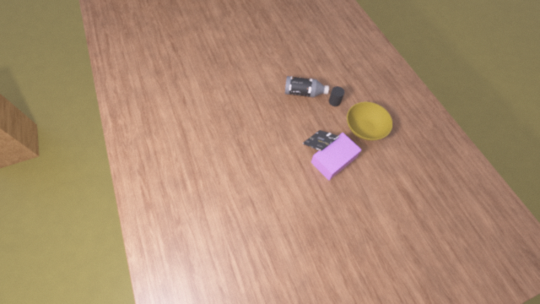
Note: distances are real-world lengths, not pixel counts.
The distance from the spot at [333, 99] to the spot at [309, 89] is 9 centimetres.
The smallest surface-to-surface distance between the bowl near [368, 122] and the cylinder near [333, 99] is 5 centimetres.
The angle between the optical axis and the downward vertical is 28°.
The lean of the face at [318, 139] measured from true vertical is 53°.
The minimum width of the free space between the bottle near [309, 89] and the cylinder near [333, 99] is 1 centimetre.
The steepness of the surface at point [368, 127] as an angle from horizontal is 0°.
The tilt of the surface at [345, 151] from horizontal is 0°.
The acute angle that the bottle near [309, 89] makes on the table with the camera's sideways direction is 8°.
